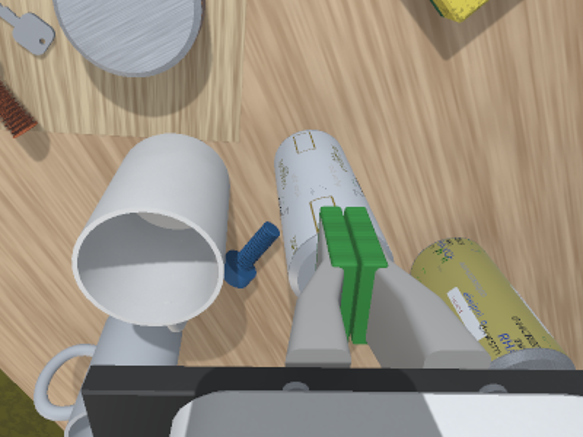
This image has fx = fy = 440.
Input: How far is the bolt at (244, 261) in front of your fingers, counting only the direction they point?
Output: 173 millimeters or so.
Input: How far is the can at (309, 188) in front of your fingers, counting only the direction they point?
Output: 108 millimeters or so.
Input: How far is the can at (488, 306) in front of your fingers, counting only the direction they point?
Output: 119 millimeters or so.
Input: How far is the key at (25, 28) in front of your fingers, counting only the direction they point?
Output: 183 millimeters or so.
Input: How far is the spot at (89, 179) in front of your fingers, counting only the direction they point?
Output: 189 millimeters or so.
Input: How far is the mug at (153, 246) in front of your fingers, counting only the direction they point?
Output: 160 millimeters or so.
